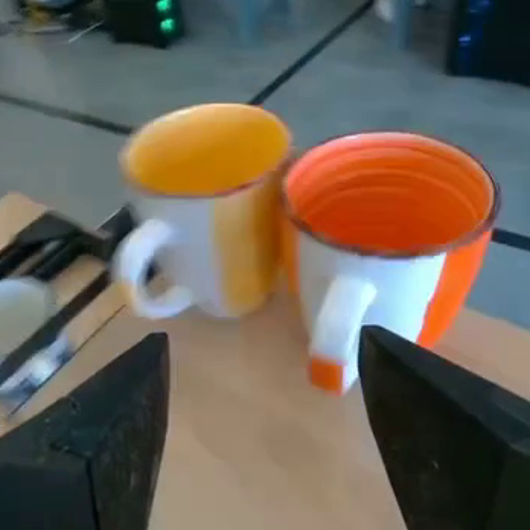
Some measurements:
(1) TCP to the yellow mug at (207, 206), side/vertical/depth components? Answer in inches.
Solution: 0.6 inches left, 0.1 inches up and 5.3 inches forward to get there.
